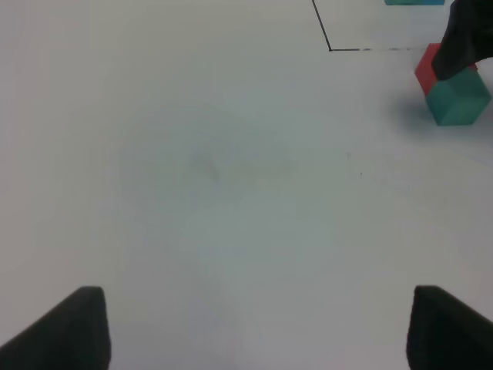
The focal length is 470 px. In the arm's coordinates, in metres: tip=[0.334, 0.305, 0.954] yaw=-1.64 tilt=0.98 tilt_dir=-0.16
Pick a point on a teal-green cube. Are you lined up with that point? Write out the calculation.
Teal-green cube: at (457, 99)
Spot straight below the gripper: below the image
Error right in the image ≈ 0.227 m
Error up in the image ≈ 0.275 m
Image right, in the arm's axes = (cos(yaw), sin(yaw)) = (cos(-1.64), sin(-1.64)) = (-0.069, -0.998)
Image up, in the arm's axes = (-sin(yaw), cos(yaw)) = (0.998, -0.069)
Move = error right × image right + error up × image up = 0.227 × (-0.069, -0.998) + 0.275 × (0.998, -0.069) = (0.259, -0.246) m
Target = tip + move = (0.334, 0.305) + (0.259, -0.246) = (0.593, 0.059) m
Distance to move = √(0.259² + (-0.246)²) = 0.357 m
Lined up (within 0.02 m)? 0.357 ≥ 0.02, so no
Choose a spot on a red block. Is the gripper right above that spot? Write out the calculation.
Red block: at (425, 73)
Spot straight below the gripper: below the image
Error right in the image ≈ 0.217 m
Error up in the image ≈ 0.333 m
Image right, in the arm's axes = (cos(yaw), sin(yaw)) = (cos(-1.64), sin(-1.64)) = (-0.069, -0.998)
Image up, in the arm's axes = (-sin(yaw), cos(yaw)) = (0.998, -0.069)
Move = error right × image right + error up × image up = 0.217 × (-0.069, -0.998) + 0.333 × (0.998, -0.069) = (0.317, -0.240) m
Target = tip + move = (0.334, 0.305) + (0.317, -0.240) = (0.651, 0.065) m
Distance to move = √(0.317² + (-0.240)²) = 0.398 m
Lined up (within 0.02 m)? 0.398 ≥ 0.02, so no
